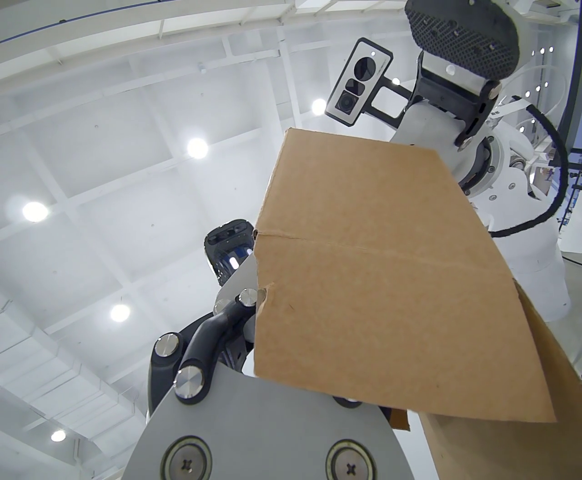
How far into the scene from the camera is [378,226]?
6.3 cm

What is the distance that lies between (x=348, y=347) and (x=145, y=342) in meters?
5.665

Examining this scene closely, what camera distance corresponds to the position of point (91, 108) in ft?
9.614

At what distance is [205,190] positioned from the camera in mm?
3929

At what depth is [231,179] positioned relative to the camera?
3970 millimetres

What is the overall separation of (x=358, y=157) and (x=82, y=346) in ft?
19.466

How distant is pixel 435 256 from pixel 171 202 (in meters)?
4.282

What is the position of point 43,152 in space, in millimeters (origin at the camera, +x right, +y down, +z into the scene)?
(-3278, -1174, 2890)

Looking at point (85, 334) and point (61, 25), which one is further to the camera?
point (85, 334)

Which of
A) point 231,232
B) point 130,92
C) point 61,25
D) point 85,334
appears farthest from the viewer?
point 85,334

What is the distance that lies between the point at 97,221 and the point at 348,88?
453.1 centimetres

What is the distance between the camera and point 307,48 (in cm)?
325.0

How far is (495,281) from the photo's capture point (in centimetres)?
5.2

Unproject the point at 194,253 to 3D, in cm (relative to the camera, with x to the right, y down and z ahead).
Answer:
(-158.8, 36.9, 418.0)

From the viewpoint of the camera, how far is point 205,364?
6.3cm

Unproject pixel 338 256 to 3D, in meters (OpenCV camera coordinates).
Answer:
(0.016, 0.006, 0.056)

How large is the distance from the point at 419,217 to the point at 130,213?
444.3cm

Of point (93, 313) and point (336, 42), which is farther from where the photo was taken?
point (93, 313)

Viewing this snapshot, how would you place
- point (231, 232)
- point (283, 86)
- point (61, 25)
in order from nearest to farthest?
point (231, 232)
point (61, 25)
point (283, 86)

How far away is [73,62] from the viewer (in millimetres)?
2546

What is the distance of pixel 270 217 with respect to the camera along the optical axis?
0.211 feet

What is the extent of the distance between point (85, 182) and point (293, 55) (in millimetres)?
3775
